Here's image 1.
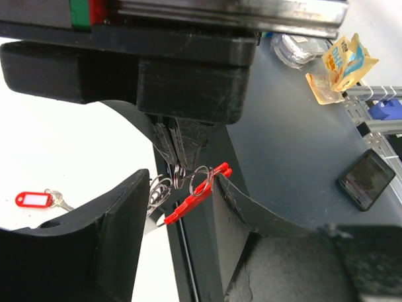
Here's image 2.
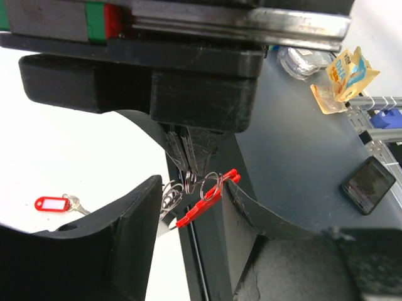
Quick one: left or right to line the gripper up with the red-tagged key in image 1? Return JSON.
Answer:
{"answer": "left"}
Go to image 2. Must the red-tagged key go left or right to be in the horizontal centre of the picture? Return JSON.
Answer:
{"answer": "right"}
